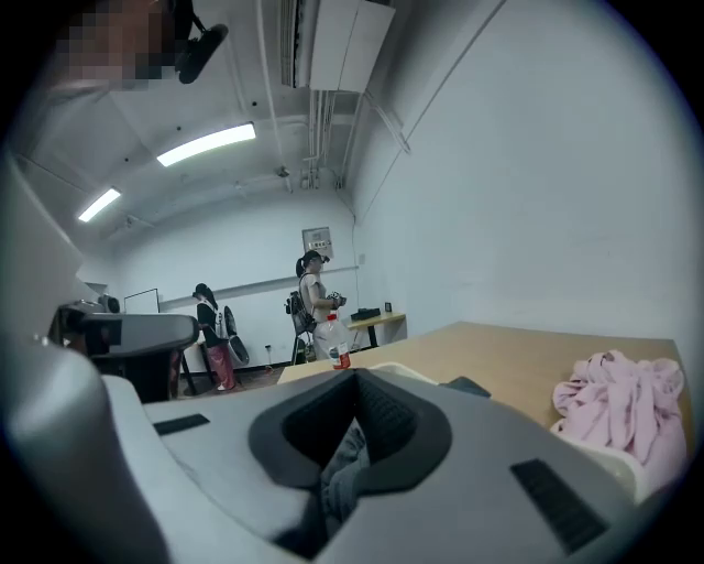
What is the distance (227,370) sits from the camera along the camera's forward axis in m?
1.921

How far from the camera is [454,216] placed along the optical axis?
0.864 metres

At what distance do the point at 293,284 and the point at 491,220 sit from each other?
2698 mm

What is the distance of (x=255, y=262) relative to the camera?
2533mm

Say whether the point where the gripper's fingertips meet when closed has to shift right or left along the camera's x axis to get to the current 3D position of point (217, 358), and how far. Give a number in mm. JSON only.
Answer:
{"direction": "left", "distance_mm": 1930}

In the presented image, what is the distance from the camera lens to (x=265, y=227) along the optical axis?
2563 mm

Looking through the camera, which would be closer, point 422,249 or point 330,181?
point 422,249

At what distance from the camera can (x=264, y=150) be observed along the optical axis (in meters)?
1.883

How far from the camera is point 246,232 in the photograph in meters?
2.494

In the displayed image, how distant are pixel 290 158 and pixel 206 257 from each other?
220.6 centimetres

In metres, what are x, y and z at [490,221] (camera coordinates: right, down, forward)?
(0.667, -0.313, 0.654)

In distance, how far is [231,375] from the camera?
1976mm

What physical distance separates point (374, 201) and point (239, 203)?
2.411 meters

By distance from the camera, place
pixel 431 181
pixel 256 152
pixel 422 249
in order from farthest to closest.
pixel 256 152
pixel 422 249
pixel 431 181

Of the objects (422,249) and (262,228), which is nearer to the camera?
(422,249)

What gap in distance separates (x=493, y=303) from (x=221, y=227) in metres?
3.659

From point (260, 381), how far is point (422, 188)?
125.99 inches

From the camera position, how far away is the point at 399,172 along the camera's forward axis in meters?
1.272

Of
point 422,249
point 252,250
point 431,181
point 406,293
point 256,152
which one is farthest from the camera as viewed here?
point 252,250

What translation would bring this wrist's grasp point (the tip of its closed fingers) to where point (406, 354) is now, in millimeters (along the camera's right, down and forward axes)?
(219, 225, 525)

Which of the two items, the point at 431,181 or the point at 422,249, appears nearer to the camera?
the point at 431,181

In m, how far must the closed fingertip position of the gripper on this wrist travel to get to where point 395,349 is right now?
0.665

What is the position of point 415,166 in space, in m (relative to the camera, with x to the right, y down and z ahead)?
(0.465, -0.906, 1.068)

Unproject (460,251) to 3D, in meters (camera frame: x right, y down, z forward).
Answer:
(0.633, -0.203, 0.884)

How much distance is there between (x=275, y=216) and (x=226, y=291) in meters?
1.561

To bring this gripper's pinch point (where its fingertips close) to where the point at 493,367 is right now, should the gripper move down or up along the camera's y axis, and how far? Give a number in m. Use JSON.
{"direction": "down", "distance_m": 0.183}

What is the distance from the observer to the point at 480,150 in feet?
1.858
